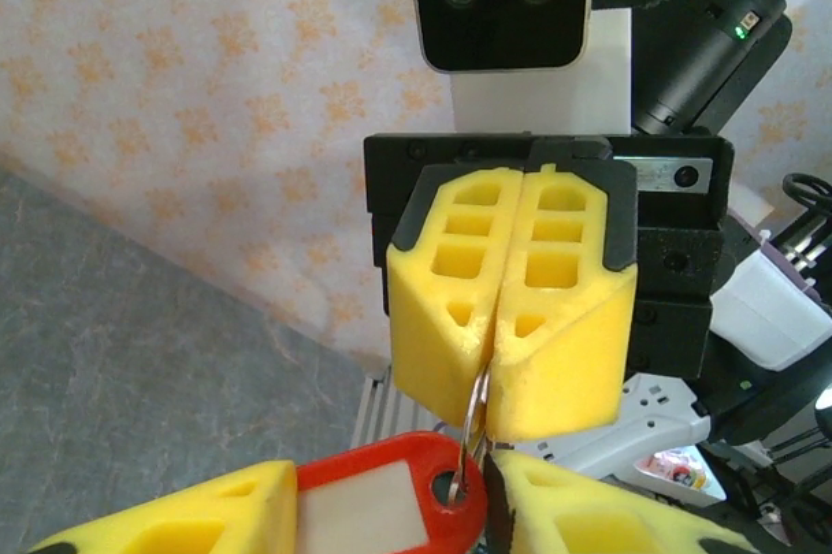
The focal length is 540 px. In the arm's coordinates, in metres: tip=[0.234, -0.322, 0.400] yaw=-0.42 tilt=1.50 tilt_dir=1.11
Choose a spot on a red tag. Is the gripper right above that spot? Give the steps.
Red tag: at (374, 525)
Where the gripper would land: (394, 479)
Gap right in the image: about -0.001 m
Gap up in the image: about -0.006 m
Image right, in the arm's axes = (cos(yaw), sin(yaw)) = (cos(-0.42), sin(-0.42)) = (0.913, -0.408)
Image up, in the arm's axes = (-sin(yaw), cos(yaw)) = (0.408, 0.913)
Move = gap right * image right + gap up * image up = -0.001 * (0.913, -0.408) + (-0.006) * (0.408, 0.913) = (-0.003, -0.005) m
Target = tip + move = (0.234, -0.322) + (-0.003, -0.005) = (0.231, -0.327) m
Length of the move = sqrt((-0.003)^2 + (-0.005)^2) = 0.006 m
Lined up (within 0.02 m)? 0.006 < 0.02, so yes
